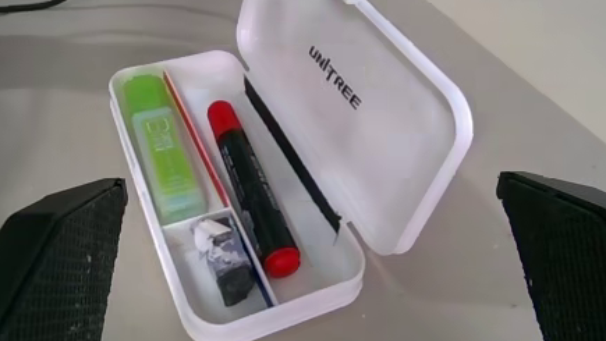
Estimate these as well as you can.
[request] What does the green highlighter at (179, 196) measure across (cm)?
[reply] Probably around 2.3cm.
[request] How far would I have to move to get from the green highlighter at (179, 196) to the red marker at (265, 224) in a straight line (cm)?
[reply] Just about 4.8cm.
